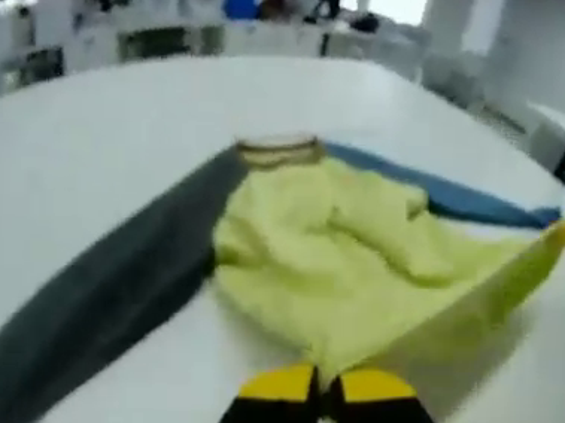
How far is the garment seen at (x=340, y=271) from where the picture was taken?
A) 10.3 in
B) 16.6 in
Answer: A
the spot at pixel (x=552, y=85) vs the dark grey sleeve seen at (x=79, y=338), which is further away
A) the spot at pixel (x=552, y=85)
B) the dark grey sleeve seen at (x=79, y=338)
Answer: A
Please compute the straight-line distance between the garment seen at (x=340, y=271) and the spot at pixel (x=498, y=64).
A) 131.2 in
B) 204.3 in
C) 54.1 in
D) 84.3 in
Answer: B
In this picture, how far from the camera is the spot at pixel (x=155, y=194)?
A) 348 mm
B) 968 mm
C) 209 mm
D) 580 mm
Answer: A
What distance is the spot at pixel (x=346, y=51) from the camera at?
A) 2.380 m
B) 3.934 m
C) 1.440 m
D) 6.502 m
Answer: A
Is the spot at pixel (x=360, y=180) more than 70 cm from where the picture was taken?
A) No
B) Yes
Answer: A
